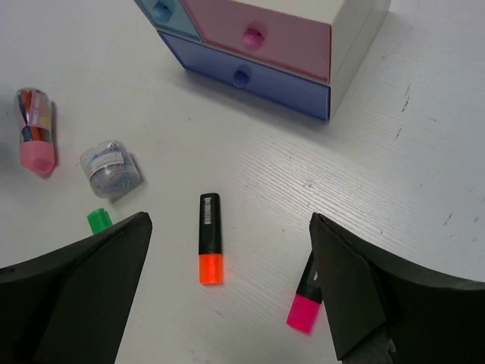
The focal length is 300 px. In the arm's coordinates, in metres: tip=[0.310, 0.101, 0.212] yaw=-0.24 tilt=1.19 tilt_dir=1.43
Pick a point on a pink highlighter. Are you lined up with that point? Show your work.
Pink highlighter: pixel (305, 304)
Going straight down, the gripper lands at: (283, 251)
Offset right in the picture ≈ 0.023 m
Offset up in the picture ≈ -0.055 m
Picture right, in the arm's axes = (cos(yaw), sin(yaw)) = (cos(-0.24), sin(-0.24)) = (0.971, -0.238)
Picture up, in the arm's axes = (-sin(yaw), cos(yaw)) = (0.238, 0.971)
Move = offset right × picture right + offset up × picture up = 0.023 × (0.971, -0.238) + (-0.055) × (0.238, 0.971) = (0.009, -0.059) m
Goal = tip + move = (0.310, 0.101) + (0.009, -0.059) = (0.319, 0.042) m
Length of the move = √(0.009² + (-0.059)²) = 0.060 m
Lined up (within 0.02 m)? 0.060 ≥ 0.02, so no
